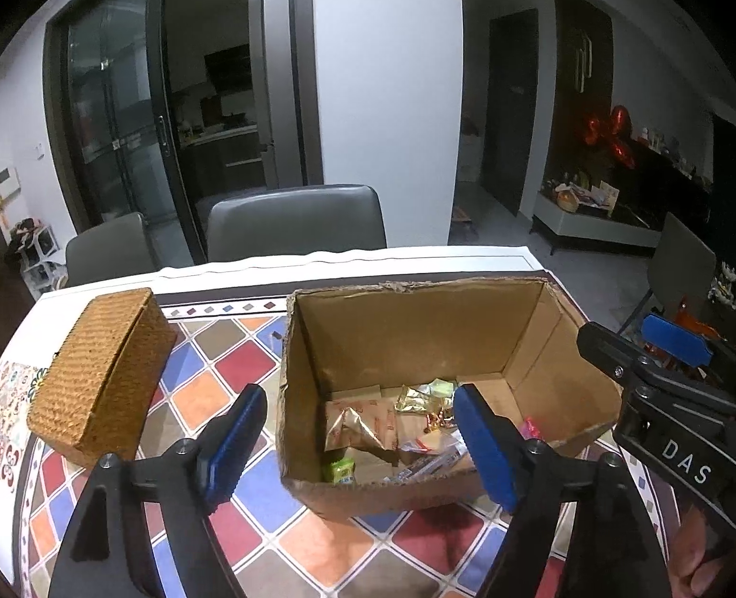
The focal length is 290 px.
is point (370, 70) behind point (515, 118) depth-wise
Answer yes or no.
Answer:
no
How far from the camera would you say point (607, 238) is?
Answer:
1.84 m
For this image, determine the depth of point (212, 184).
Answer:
2.83 m
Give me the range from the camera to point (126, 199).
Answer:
1.13 m
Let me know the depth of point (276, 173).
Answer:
1.34 m
